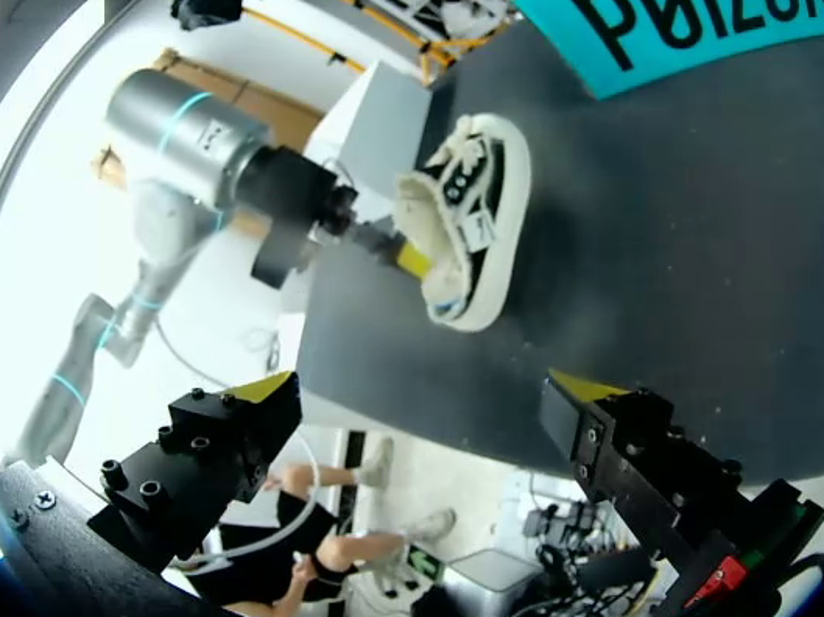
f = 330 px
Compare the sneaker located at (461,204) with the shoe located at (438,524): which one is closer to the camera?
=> The sneaker.
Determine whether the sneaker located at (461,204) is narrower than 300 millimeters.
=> Yes.
